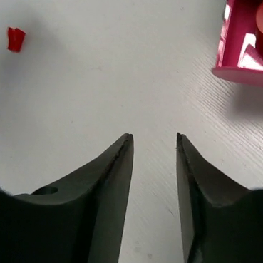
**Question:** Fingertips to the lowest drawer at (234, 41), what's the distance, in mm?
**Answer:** 141 mm

